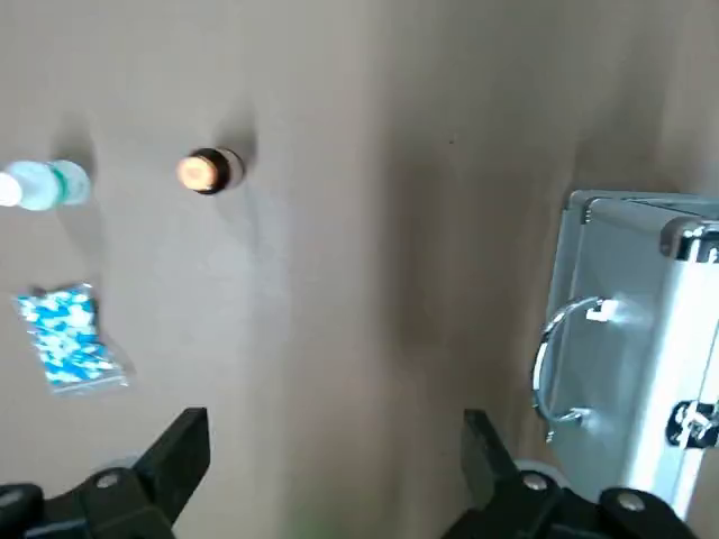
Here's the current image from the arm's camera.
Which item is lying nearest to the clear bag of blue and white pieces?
The bottle with the white cap
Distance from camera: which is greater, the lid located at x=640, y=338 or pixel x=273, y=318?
pixel x=273, y=318
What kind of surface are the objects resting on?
A plain, smooth greyish-beige surface
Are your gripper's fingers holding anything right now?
No, the gripper's fingers are open and empty.
